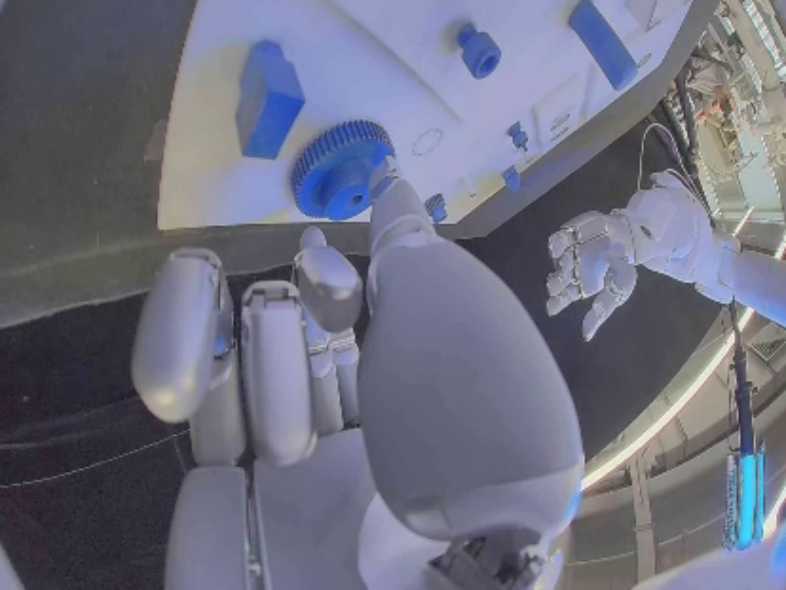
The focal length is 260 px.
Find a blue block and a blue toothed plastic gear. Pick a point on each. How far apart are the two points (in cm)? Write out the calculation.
Blue block: at (272, 99), depth ≈ 5.7 cm
Blue toothed plastic gear: at (329, 179), depth ≈ 12.0 cm
Offset in the image plane ≈ 0.2 cm
Depth offset = 12.0 − 5.7 = 6.3 cm
Distance = √(offset in the image plane² + depth offset²) = √(0.2² + 6.3²) = 6.3 cm
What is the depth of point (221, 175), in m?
0.099
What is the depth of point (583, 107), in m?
0.207
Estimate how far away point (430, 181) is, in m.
0.220
